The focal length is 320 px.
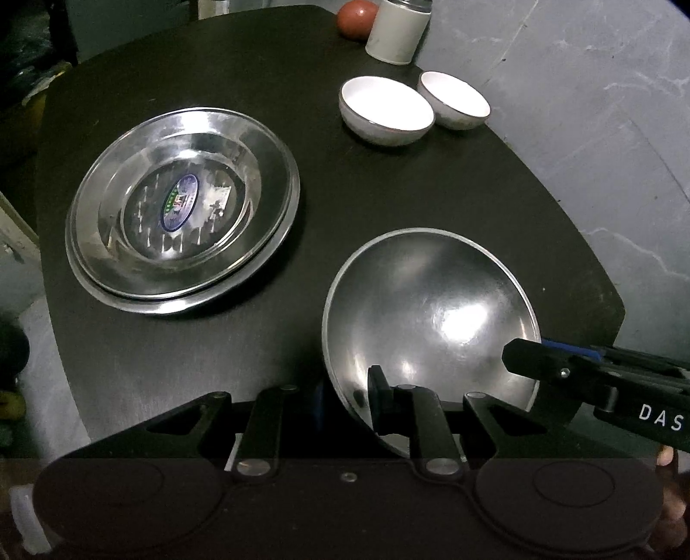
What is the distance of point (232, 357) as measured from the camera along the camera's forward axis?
0.17 meters

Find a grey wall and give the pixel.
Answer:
[604,130]

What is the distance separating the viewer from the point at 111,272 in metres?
0.15

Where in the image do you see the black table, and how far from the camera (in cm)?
(389,189), 25.0 cm

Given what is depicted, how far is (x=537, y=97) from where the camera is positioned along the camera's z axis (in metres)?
0.27

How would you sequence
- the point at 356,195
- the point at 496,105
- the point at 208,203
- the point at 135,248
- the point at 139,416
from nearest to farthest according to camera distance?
the point at 139,416 → the point at 135,248 → the point at 208,203 → the point at 356,195 → the point at 496,105

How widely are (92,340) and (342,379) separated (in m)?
0.16

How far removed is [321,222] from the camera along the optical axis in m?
0.22

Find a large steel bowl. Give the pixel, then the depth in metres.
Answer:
[435,315], 0.187 metres

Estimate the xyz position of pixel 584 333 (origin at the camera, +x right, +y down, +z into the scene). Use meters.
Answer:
(0.223, 0.036, 0.249)

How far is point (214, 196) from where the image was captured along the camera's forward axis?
202mm

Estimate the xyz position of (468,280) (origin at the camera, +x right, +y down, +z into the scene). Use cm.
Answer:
(7.2, -0.9, 18.8)

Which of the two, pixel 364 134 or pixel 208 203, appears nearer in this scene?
pixel 208 203

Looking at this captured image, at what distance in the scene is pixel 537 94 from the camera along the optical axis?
26.4 centimetres

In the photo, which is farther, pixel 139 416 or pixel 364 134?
pixel 364 134

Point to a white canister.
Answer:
(399,29)

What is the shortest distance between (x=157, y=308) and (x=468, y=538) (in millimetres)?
168

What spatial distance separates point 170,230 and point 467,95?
33.5 centimetres

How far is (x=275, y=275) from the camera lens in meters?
0.20

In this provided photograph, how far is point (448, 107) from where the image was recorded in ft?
0.89
